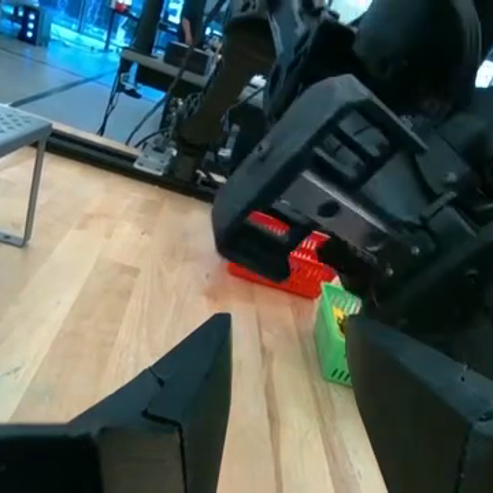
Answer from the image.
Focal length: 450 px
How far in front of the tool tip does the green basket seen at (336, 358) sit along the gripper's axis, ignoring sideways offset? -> about 27.9 cm
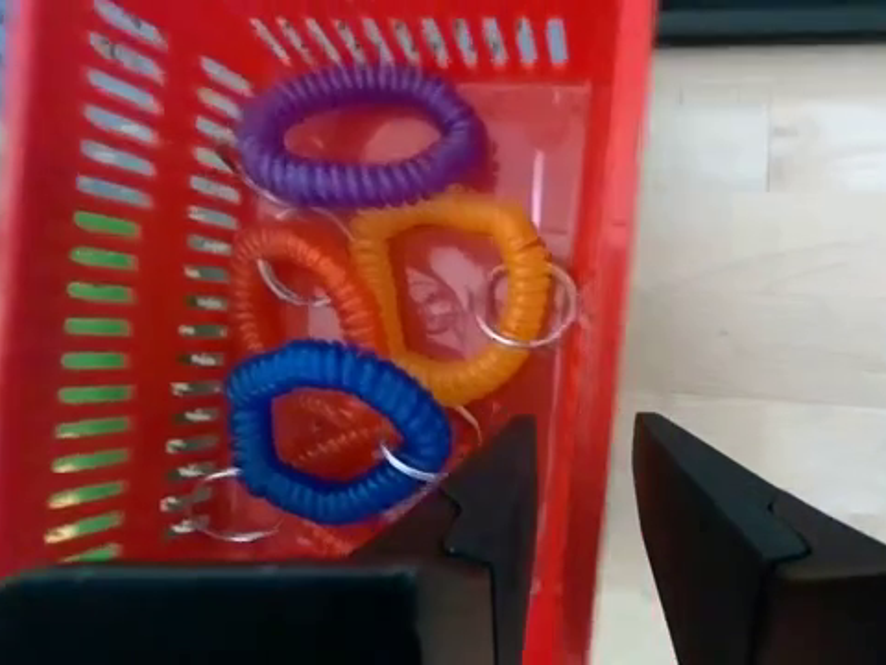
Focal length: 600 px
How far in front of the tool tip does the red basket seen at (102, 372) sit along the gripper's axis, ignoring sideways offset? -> about 1.8 cm
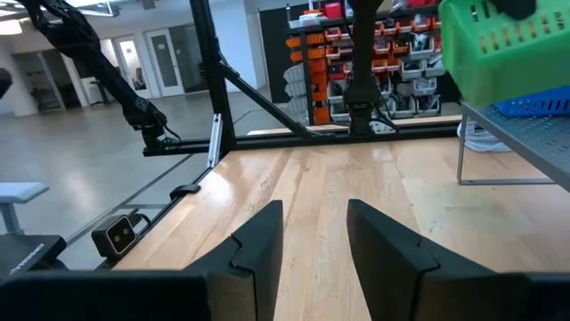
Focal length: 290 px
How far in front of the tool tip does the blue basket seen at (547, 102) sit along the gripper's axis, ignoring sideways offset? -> about 24.6 cm
